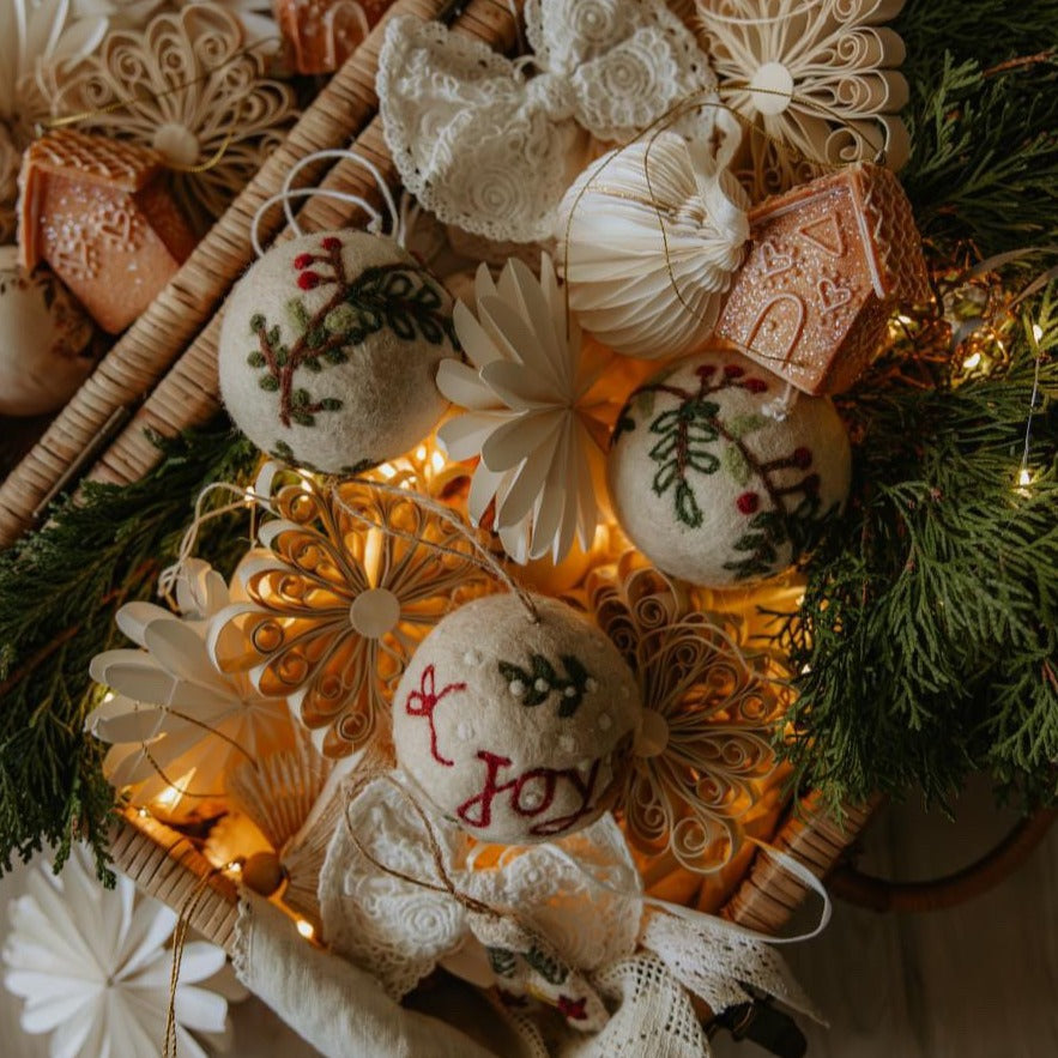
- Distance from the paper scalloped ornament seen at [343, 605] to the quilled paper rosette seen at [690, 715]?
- 11.7 centimetres
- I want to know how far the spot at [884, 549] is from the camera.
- 48.1 centimetres
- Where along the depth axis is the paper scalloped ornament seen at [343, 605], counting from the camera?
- 48.9 centimetres
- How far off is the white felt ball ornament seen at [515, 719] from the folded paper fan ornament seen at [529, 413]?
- 8.9 centimetres
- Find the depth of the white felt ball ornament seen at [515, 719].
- 44.8 centimetres
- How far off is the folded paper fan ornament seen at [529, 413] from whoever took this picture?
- 46.7 centimetres
